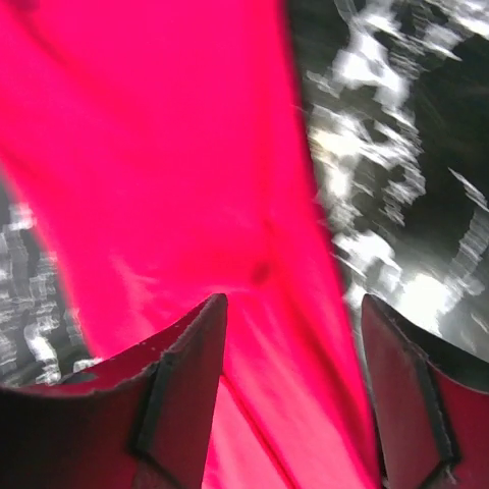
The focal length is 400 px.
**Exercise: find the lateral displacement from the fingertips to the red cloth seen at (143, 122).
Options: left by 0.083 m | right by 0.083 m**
left by 0.083 m

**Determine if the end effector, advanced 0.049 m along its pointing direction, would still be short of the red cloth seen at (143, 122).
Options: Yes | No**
Yes

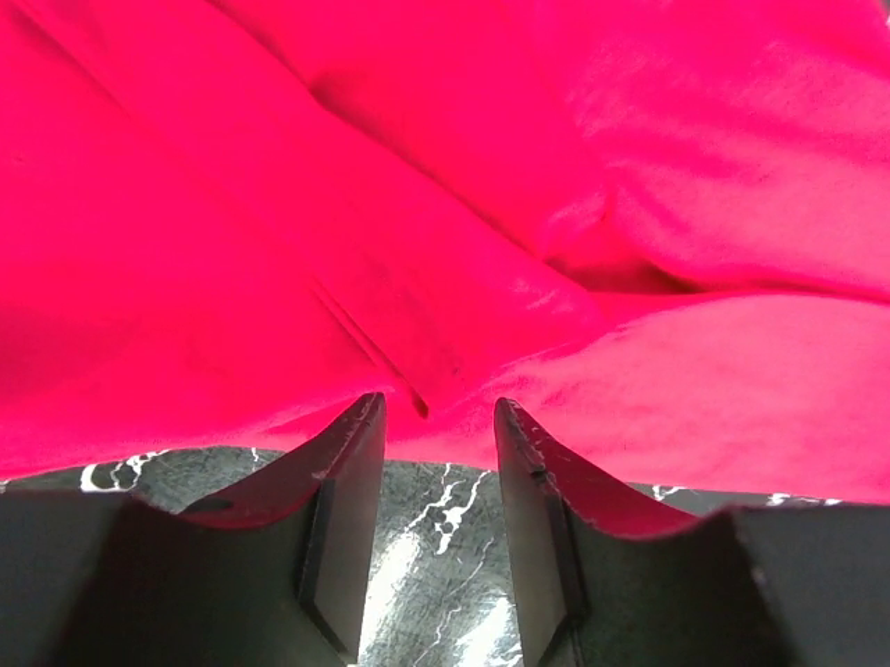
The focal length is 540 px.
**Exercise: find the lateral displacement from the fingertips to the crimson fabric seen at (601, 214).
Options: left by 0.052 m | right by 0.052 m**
right by 0.052 m

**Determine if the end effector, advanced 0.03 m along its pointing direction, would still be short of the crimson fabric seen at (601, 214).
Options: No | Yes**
Yes

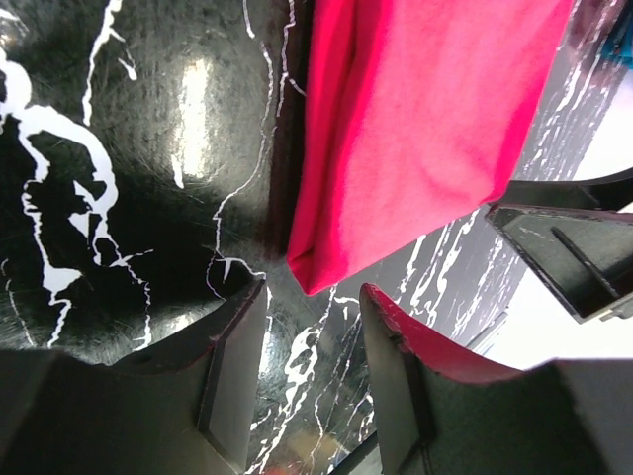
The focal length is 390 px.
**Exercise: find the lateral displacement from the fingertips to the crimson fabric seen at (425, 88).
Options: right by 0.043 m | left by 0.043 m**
right by 0.043 m

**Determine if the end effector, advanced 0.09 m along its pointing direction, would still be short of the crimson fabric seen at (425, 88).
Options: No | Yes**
No

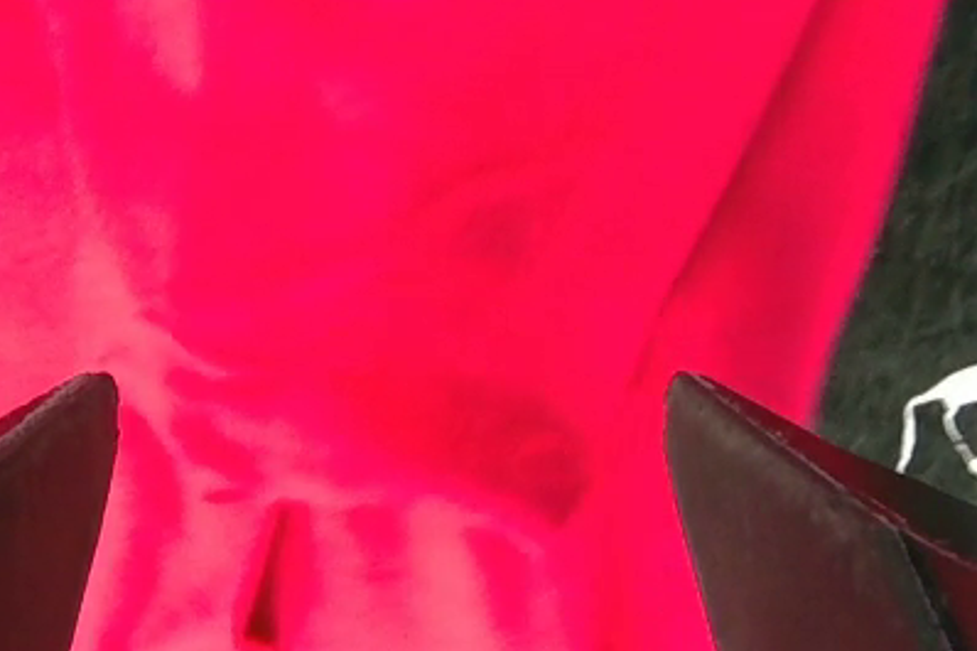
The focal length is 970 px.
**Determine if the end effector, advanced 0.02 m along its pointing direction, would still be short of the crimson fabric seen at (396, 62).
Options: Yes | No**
Yes

